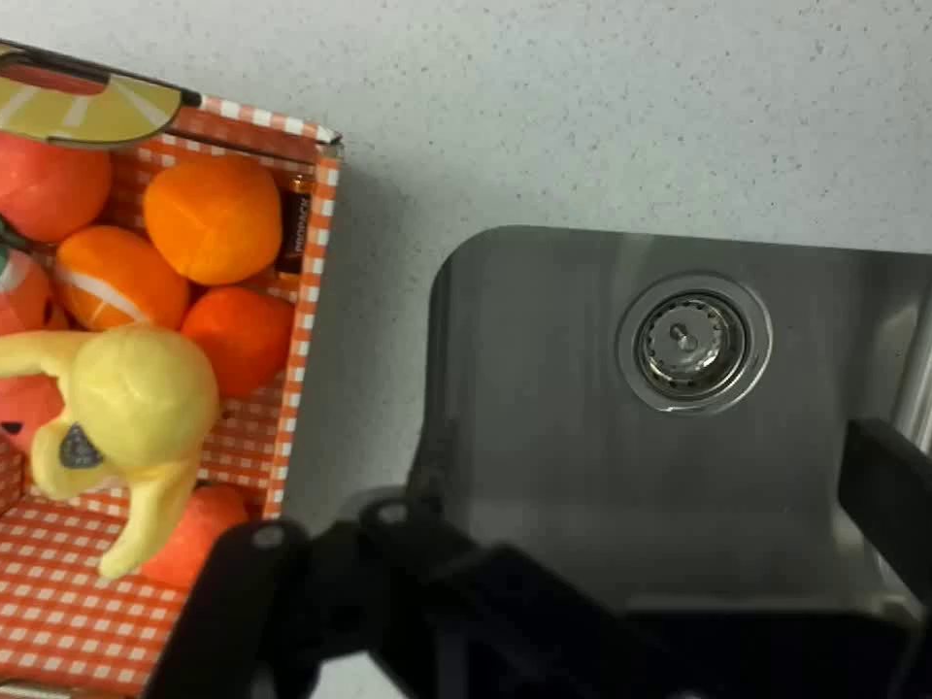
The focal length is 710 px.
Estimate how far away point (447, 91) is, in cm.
32.8
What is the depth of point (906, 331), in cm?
50.7
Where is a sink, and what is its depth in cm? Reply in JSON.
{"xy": [565, 428], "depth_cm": 53.7}
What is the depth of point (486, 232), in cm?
35.4
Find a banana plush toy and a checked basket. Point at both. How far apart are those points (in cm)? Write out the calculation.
Banana plush toy: pixel (143, 398), depth ~ 24.1 cm
Checked basket: pixel (293, 388), depth ~ 26.7 cm
Offset across the image ~ 4.3 cm
Depth offset = 26.7 - 24.1 = 2.6 cm
Total distance = sqrt(offset across the image**2 + depth offset**2) = sqrt(4.3**2 + 2.6**2) = 5.0 cm
